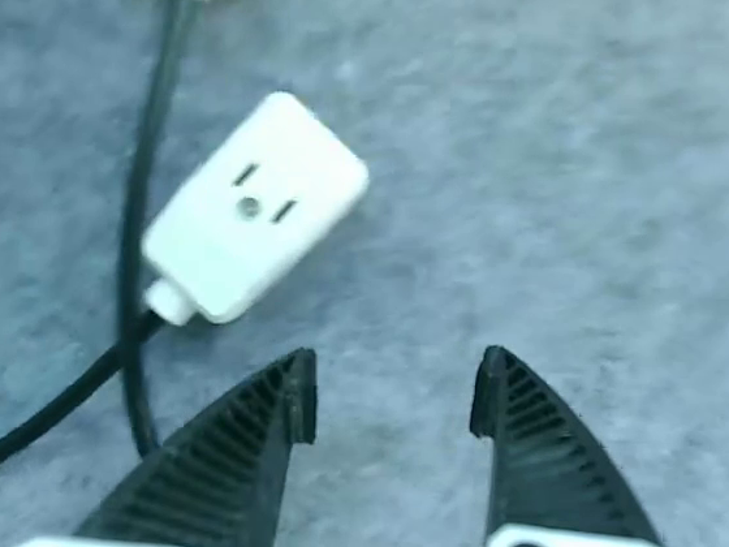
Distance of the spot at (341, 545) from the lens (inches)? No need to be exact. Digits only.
6

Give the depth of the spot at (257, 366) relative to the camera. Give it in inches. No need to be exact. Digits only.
6

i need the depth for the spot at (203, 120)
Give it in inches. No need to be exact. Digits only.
6

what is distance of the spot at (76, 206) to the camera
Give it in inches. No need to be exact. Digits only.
6

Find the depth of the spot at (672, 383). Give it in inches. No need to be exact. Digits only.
6

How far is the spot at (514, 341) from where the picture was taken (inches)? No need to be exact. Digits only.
6

